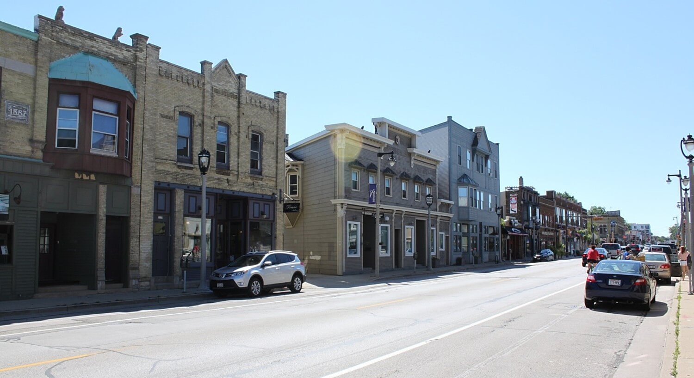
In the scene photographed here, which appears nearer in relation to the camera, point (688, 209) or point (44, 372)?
point (44, 372)

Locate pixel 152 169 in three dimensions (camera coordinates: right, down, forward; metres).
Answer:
(-7.82, -0.79, 20.34)

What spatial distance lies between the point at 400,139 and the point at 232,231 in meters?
16.0

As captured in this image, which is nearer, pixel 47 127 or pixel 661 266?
pixel 47 127

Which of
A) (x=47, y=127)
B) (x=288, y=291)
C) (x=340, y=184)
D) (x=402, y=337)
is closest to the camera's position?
(x=402, y=337)

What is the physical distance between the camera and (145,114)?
20.3 metres

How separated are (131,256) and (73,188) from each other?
11.0 feet

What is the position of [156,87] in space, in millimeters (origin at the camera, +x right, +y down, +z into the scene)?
(-7870, -4217, 20922)

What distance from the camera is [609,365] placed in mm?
7695

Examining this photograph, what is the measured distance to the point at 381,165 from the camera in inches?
1351

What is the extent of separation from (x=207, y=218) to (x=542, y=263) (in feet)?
126

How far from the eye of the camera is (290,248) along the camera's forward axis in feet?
112

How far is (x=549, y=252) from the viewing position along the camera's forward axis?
57844 millimetres

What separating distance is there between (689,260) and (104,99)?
74.4 ft

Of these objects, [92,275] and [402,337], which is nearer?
[402,337]

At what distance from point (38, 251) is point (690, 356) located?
1783 centimetres

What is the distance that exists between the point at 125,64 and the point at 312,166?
15.1 m

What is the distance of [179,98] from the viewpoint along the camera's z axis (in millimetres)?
21797

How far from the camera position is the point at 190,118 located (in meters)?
22.4

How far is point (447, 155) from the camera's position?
147 ft

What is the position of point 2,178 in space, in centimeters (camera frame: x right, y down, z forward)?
(-1081, -34, 1586)

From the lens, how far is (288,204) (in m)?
28.7

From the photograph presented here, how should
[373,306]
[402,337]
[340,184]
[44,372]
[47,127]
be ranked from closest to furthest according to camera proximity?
1. [44,372]
2. [402,337]
3. [373,306]
4. [47,127]
5. [340,184]
